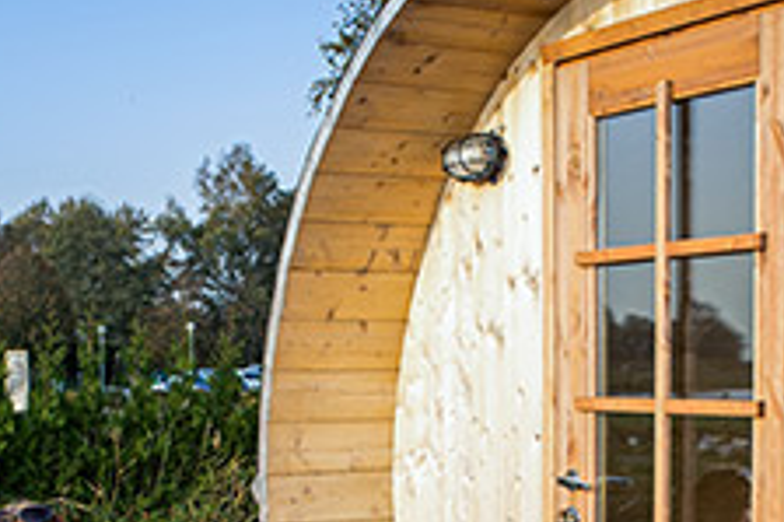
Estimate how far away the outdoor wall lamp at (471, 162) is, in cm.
495.7
